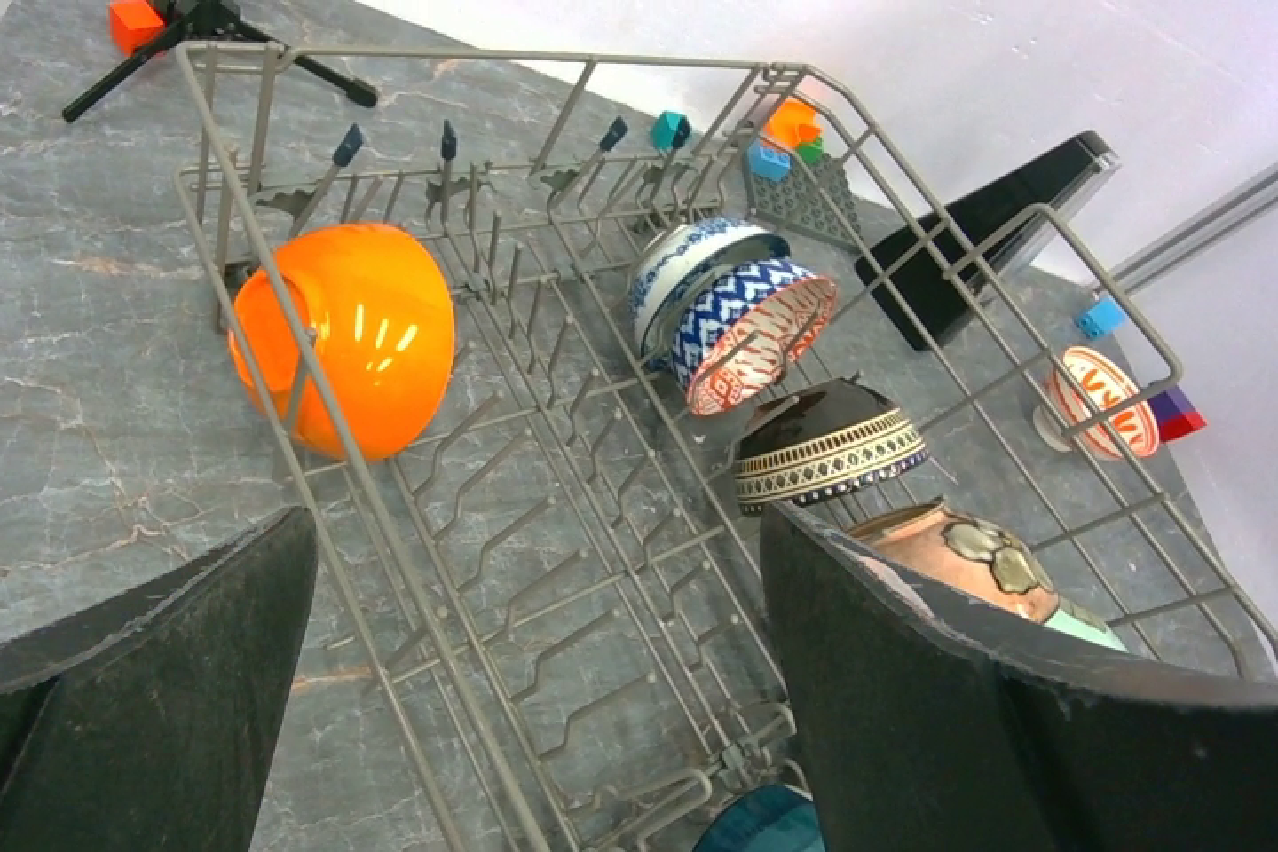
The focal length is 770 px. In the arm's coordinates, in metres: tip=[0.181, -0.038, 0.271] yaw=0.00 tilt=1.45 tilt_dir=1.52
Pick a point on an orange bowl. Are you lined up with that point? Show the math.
Orange bowl: pixel (368, 288)
Spot straight below the gripper: (316, 744)
Gap right in the image ≈ -0.023 m, after correcting for the viewing angle (in raw pixels, the point is right of the landing spot)
Gap up in the image ≈ 0.165 m
Image right, in the arm's axes = (cos(yaw), sin(yaw)) = (cos(0.00), sin(0.00)) = (1.000, 0.000)
Image up, in the arm's axes = (-sin(yaw), cos(yaw)) = (0.000, 1.000)
Move = gap right * image right + gap up * image up = -0.023 * (1.000, 0.000) + 0.165 * (0.000, 1.000) = (-0.023, 0.165) m
Target = tip + move = (0.181, -0.038) + (-0.023, 0.165) = (0.158, 0.127) m
Length of the move = sqrt((-0.023)^2 + 0.165^2) = 0.167 m
Lined up (within 0.02 m)? 0.167 >= 0.02, so no
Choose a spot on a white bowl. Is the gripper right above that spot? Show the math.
White bowl: pixel (712, 244)
Spot straight below the gripper: (316, 744)
Gap right in the image ≈ 0.170 m
Gap up in the image ≈ 0.268 m
Image right, in the arm's axes = (cos(yaw), sin(yaw)) = (cos(0.00), sin(0.00)) = (1.000, 0.000)
Image up, in the arm's axes = (-sin(yaw), cos(yaw)) = (0.000, 1.000)
Move = gap right * image right + gap up * image up = 0.170 * (1.000, 0.000) + 0.268 * (0.000, 1.000) = (0.170, 0.268) m
Target = tip + move = (0.181, -0.038) + (0.170, 0.268) = (0.351, 0.230) m
Length of the move = sqrt(0.170^2 + 0.268^2) = 0.317 m
Lined up (within 0.02 m)? 0.317 >= 0.02, so no
